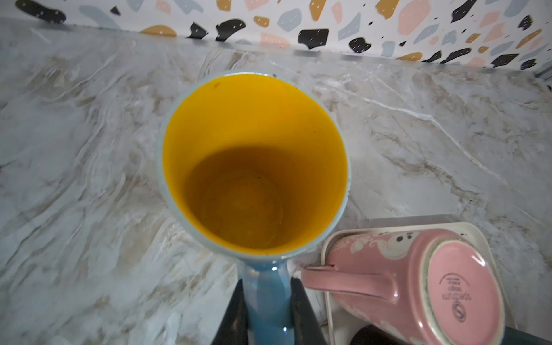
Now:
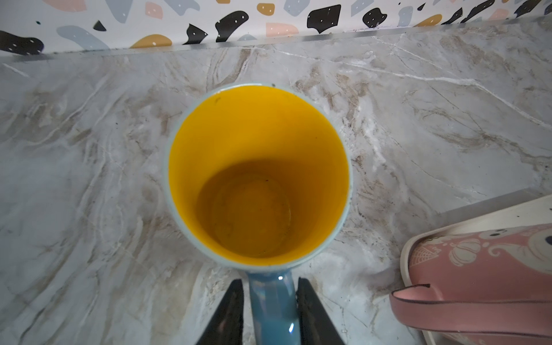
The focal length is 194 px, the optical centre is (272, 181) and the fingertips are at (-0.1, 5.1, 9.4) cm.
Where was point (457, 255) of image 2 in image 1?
[354, 245]
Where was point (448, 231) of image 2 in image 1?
[367, 232]
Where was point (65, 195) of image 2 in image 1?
[67, 146]
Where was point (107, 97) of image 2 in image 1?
[113, 72]
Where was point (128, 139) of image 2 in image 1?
[124, 110]
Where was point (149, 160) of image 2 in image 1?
[139, 131]
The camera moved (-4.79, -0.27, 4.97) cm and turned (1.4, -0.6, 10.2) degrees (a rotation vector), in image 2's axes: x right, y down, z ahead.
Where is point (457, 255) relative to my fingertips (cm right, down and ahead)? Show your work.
Match in image 1: (354, 245)
Lens distortion: small
With the camera's turn undone = (354, 245) rotated by (-1.4, 0.6, -10.2) degrees = (368, 235)
Disparity in x = 368 − 457 = -89 px
Pixels from centre = 368 − 272 = 96 px
Depth = (focal length × move right − pixels from centre × move ahead) ÷ disparity = (194 × (-4.79) − 96 × 4.97) ÷ (-89) = (-929.26 − 477.12) ÷ (-89) = -1406.38 ÷ (-89) = 15.8 cm
Right of the camera ≈ 15.1 cm
Down from the camera ≈ 5.6 cm
From the fingertips = (right, down, depth) − fingertips = (15.1, 5.6, 15.8) − (-0.1, 5.1, 9.4) = (15.2, 0.5, 6.4) cm
Between the fingers? no
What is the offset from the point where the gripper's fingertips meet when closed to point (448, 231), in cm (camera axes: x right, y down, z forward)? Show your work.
Match in image 1: (367, 232)
Lens distortion: small
With the camera's turn undone = (367, 232) rotated by (-1.4, 0.6, -10.2) degrees = (378, 219)
Disparity in x = 378 − 448 = -70 px
Pixels from centre = 378 − 272 = 106 px
Depth = (focal length × move right − pixels from centre × move ahead) ÷ disparity = (194 × (-4.79) − 106 × 4.97) ÷ (-70) = (-929.26 − 526.82) ÷ (-70) = -1456.08 ÷ (-70) = 20.8 cm
Right of the camera ≈ 18.9 cm
Down from the camera ≈ 5.1 cm
From the fingertips = (right, down, depth) − fingertips = (18.9, 5.1, 20.8) − (-0.1, 5.1, 9.4) = (19.0, 0.0, 11.4) cm
Between the fingers? no
